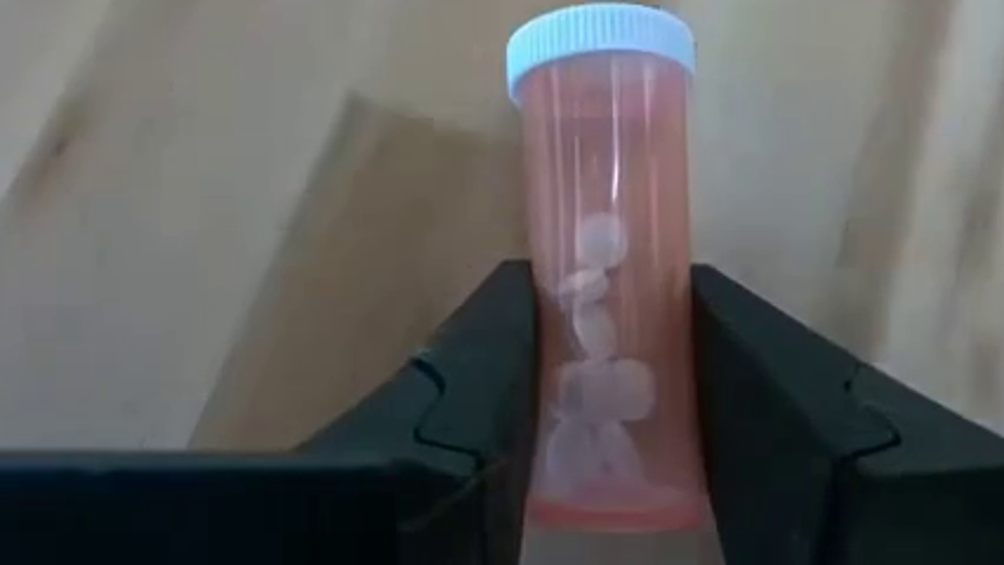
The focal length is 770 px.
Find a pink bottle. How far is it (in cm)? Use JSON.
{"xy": [597, 57], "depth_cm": 9.9}
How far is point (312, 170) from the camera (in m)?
0.113
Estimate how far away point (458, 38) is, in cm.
11.9
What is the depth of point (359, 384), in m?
0.105
